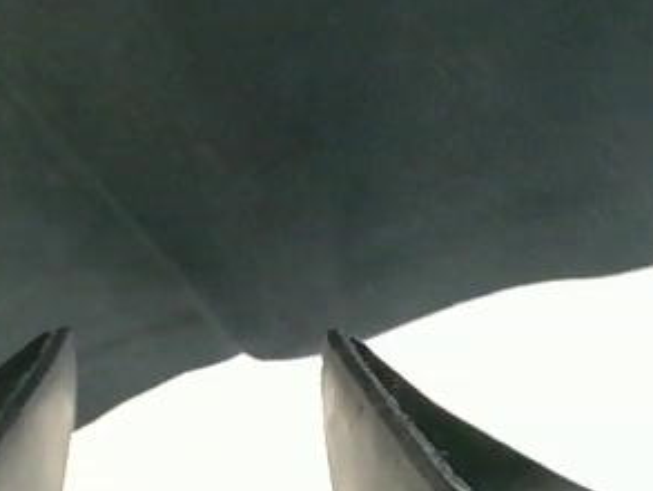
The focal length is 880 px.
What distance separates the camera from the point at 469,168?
158 millimetres

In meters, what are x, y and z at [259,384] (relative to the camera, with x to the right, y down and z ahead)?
(-0.016, 0.032, 0.203)

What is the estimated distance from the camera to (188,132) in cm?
14.3

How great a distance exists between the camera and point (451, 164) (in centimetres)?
15.7

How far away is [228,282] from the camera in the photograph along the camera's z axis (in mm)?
173

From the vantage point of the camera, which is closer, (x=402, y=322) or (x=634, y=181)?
(x=634, y=181)

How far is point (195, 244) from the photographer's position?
0.16 meters

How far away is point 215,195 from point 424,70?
4.2 centimetres

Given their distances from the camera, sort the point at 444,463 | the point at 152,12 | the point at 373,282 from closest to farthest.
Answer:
the point at 444,463
the point at 152,12
the point at 373,282

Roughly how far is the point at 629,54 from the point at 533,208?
0.113 feet

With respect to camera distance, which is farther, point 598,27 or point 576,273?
point 576,273

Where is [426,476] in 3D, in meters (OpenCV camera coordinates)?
(0.009, 0.022, 0.086)

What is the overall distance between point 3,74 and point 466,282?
0.10 m

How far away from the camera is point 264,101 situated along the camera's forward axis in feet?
0.46

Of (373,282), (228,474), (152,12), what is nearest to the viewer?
(152,12)

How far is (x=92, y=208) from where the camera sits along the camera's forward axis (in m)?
0.15

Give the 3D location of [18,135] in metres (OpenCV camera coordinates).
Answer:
(-0.050, -0.018, 0.138)

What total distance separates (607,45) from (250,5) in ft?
0.18

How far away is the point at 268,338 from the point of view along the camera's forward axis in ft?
0.62

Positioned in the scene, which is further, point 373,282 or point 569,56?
point 373,282

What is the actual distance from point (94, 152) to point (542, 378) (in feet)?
0.41

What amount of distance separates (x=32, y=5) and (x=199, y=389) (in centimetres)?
10.4

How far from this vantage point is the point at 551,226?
0.17 metres
